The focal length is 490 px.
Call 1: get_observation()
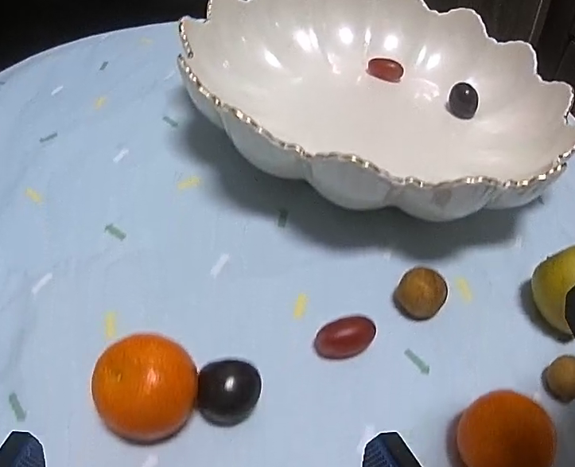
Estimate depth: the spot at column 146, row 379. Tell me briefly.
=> Depth: 0.176 metres.
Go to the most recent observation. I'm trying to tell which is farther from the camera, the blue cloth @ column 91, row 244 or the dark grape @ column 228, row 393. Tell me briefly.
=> the blue cloth
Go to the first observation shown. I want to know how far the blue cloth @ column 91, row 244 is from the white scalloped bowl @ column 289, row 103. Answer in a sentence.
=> It's about 0.185 metres.
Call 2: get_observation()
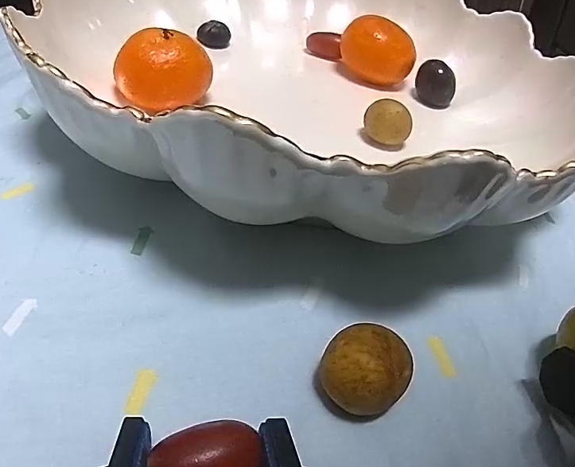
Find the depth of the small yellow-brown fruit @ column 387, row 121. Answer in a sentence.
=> It's roughly 0.219 metres from the lens.
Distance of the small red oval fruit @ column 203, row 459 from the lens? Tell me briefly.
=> 0.101 metres from the camera.
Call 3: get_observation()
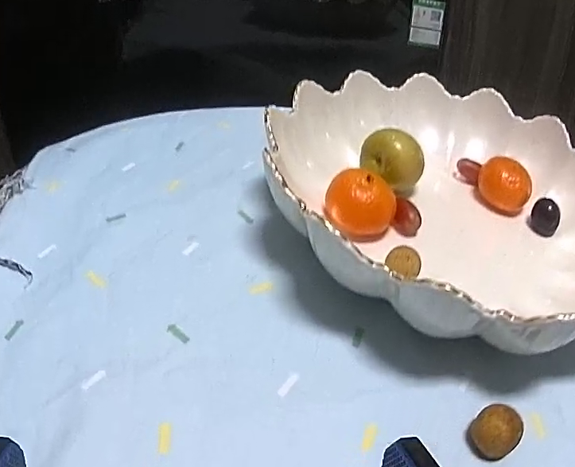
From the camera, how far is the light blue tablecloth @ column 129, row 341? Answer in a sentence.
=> It's about 0.243 metres away.
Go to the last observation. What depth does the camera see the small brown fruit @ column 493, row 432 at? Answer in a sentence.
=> The depth is 0.199 metres.
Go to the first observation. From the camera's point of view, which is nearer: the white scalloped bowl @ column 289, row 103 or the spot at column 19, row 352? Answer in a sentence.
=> The spot at column 19, row 352 is nearer.
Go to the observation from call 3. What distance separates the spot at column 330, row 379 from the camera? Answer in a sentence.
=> The spot at column 330, row 379 sits about 0.238 metres away.
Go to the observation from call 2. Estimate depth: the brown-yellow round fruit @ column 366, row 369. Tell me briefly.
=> 0.124 metres from the camera.
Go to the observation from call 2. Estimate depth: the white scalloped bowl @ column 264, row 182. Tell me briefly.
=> Close to 0.126 metres.
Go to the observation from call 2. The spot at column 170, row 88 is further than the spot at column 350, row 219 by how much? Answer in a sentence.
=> It's 0.067 metres deeper.
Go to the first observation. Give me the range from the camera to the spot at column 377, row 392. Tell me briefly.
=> About 0.217 metres from the camera.
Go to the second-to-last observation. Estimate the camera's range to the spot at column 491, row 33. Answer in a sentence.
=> The depth is 0.276 metres.
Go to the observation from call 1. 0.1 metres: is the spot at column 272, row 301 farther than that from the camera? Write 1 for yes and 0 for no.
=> 1
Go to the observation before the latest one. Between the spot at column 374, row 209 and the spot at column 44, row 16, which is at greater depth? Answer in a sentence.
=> The spot at column 44, row 16 is more distant.
